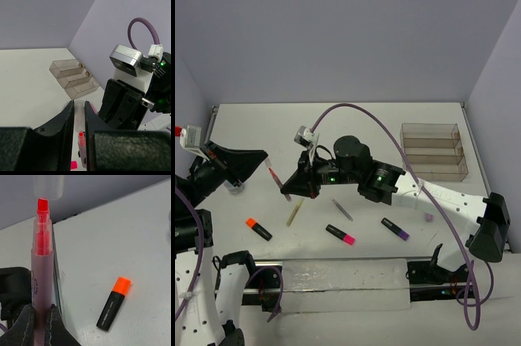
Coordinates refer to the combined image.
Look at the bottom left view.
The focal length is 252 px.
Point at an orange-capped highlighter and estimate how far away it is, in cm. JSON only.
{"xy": [113, 302], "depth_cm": 45.8}
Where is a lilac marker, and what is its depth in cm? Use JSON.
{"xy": [41, 278], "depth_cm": 12.5}
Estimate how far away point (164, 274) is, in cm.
46.0
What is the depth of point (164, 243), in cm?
48.9
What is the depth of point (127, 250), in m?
0.52
